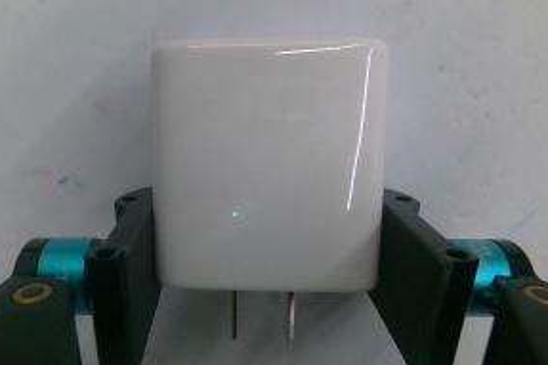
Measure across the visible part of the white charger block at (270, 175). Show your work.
True span ≈ 4.5 cm
Opposite edges: (270, 41), (270, 289)
Apparent span = 289 - 41 = 248 px
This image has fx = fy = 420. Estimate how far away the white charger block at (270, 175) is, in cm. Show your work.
Depth = focal length · true span / apparent span = 420 · 4.5 / 248 = 7.6 cm
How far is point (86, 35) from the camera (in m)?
0.10
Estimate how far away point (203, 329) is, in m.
0.11
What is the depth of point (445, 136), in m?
0.10
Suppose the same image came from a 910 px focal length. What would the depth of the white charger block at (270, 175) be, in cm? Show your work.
Depth = focal length · true span / apparent span = 910 · 4.5 / 248 = 16.5 cm
